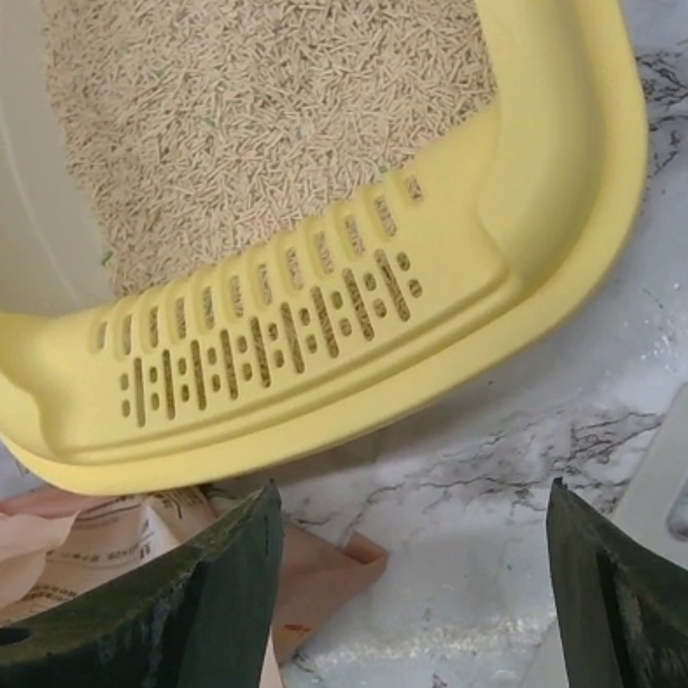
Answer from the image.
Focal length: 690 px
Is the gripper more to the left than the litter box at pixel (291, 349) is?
No.

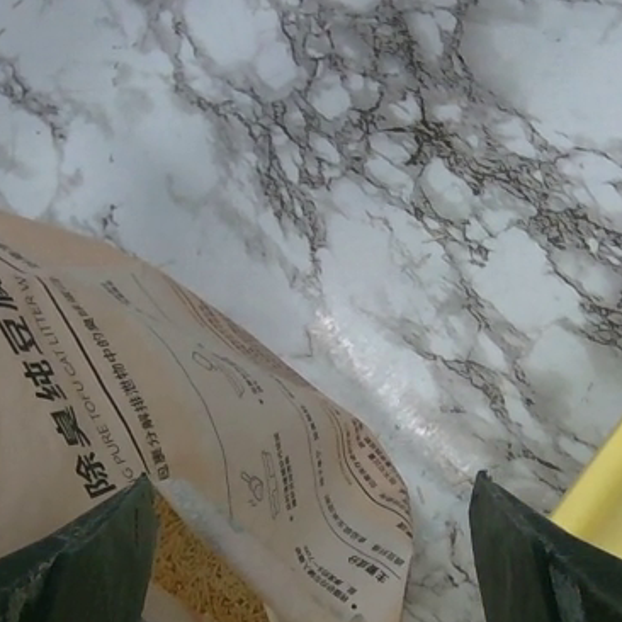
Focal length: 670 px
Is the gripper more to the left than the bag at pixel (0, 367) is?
No.

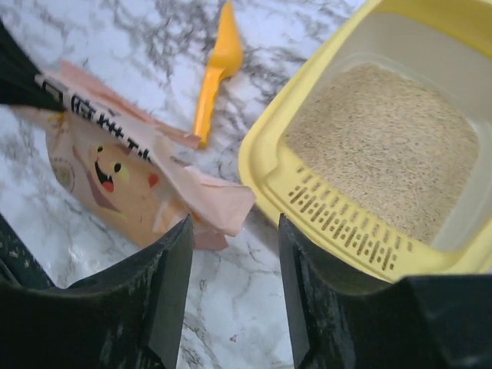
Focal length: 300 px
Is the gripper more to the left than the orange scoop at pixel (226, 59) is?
No.

